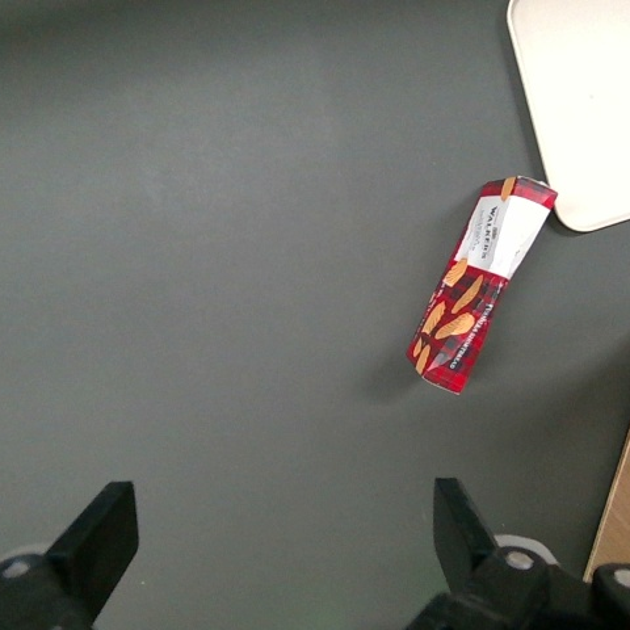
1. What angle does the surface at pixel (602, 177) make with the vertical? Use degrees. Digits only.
89
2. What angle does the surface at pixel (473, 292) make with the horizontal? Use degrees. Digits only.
82
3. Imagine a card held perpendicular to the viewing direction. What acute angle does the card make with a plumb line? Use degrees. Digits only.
81
